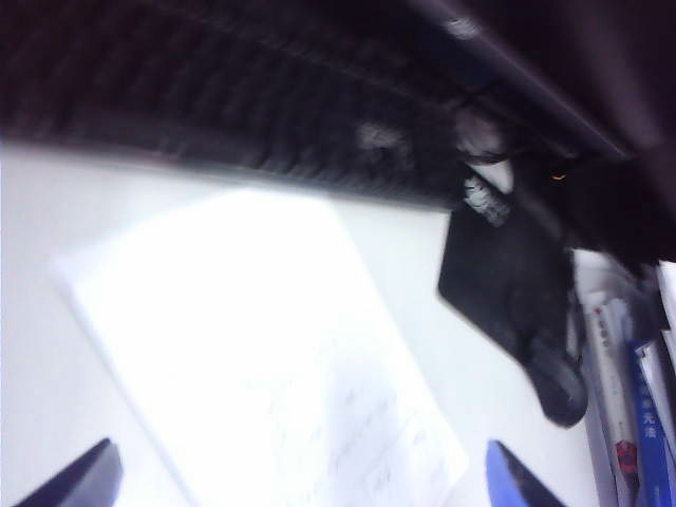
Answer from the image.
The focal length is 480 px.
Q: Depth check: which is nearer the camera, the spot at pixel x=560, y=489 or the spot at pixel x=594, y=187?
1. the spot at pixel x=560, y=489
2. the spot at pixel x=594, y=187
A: 1.
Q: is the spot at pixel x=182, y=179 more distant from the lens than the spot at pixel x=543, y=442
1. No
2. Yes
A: 1.
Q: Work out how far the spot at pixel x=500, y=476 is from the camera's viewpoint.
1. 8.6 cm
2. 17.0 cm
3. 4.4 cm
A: 1.
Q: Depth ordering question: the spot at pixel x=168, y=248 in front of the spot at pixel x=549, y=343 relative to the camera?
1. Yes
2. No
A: 1.
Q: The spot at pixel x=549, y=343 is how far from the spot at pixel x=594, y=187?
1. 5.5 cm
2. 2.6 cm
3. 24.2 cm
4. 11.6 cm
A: 3.
